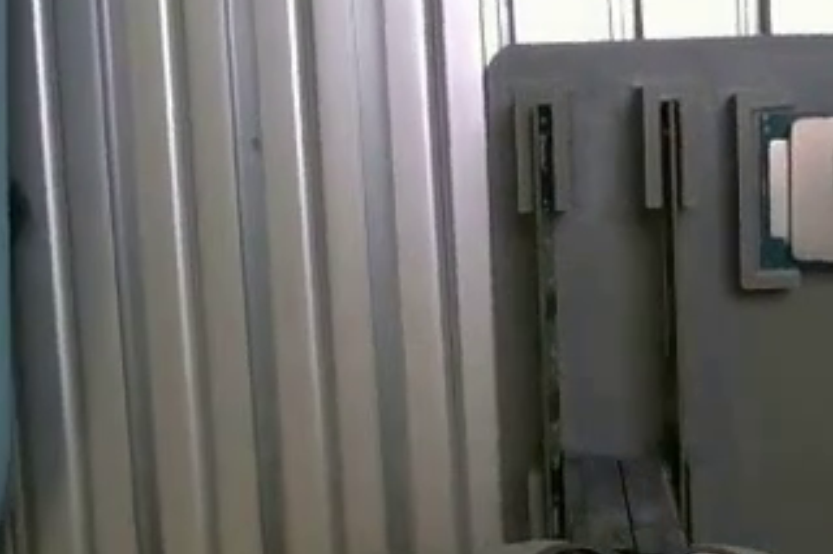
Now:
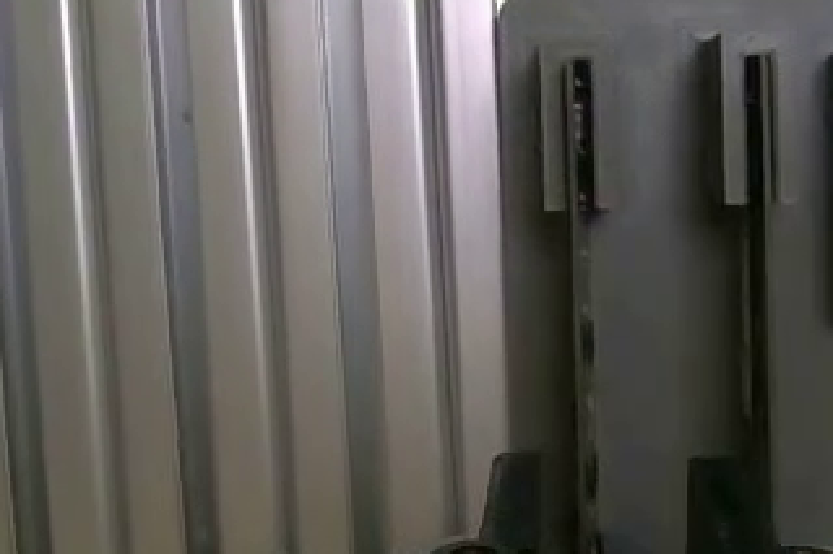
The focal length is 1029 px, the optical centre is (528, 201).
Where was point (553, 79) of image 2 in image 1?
[523, 118]
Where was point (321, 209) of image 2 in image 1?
[356, 211]
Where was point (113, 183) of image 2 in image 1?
[202, 193]
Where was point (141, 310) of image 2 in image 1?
[223, 287]
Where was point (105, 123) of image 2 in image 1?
[196, 148]
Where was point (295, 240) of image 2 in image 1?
[337, 234]
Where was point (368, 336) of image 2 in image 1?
[391, 306]
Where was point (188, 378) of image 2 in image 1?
[258, 337]
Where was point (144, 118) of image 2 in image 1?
[225, 144]
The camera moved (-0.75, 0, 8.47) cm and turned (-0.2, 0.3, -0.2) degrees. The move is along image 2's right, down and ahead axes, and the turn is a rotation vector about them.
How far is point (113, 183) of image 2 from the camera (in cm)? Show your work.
Match in image 1: (202, 193)
Lens distortion: small
With the camera's turn undone = (202, 193) rotated by (0.2, -0.3, 0.2) degrees = (196, 188)
Parallax in x = 196 - 113 = 83 px
Pixels from centre = 196 - 528 = -332 px
Depth = (focal length * move right - pixels from centre * move ahead) / parallax = (1029 * (-0.75) - (-332) * 8.47) / 83 = (-771.75 - (-2812.04)) / 83 = 2040.29 / 83 = 24.6 cm
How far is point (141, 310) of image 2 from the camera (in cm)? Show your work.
Match in image 1: (223, 287)
Lens distortion: small
With the camera's turn undone = (223, 287) rotated by (0.2, -0.3, 0.2) degrees = (217, 282)
Parallax in x = 217 - 141 = 76 px
Pixels from centre = 217 - 528 = -311 px
Depth = (focal length * move right - pixels from centre * move ahead) / parallax = (1029 * (-0.75) - (-311) * 8.47) / 76 = (-771.75 - (-2634.17)) / 76 = 1862.42 / 76 = 24.5 cm
